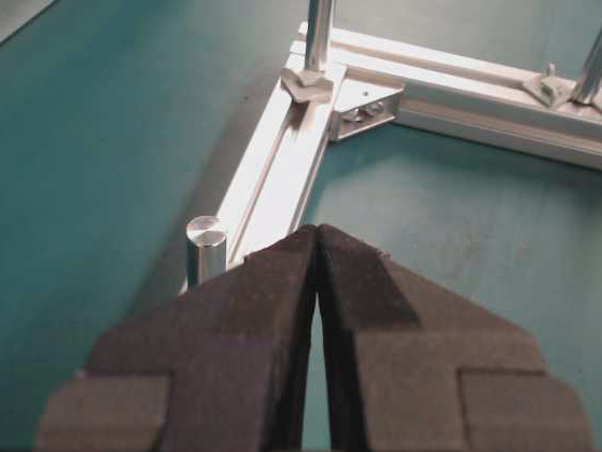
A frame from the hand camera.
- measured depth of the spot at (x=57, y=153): 30.9 cm
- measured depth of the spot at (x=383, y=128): 34.7 cm
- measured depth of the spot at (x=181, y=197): 29.9 cm
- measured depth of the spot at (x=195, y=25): 39.4 cm
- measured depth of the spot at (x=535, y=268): 29.5 cm
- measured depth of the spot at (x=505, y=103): 33.6 cm
